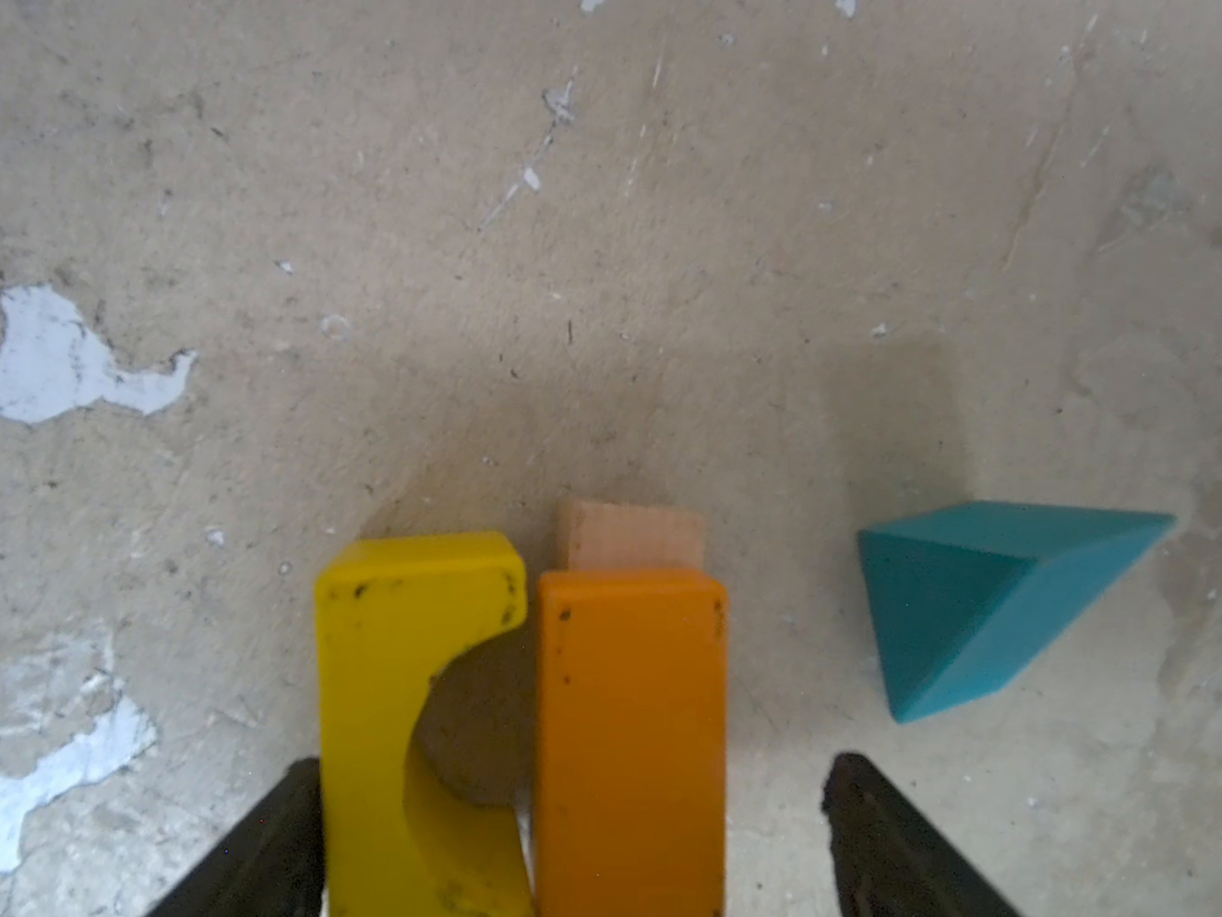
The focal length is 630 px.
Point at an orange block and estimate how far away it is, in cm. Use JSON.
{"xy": [630, 727], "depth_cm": 8.9}
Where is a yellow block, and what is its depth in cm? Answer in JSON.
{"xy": [427, 880], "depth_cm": 8.6}
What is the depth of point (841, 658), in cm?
13.2
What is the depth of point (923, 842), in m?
0.072
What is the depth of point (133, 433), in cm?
10.6
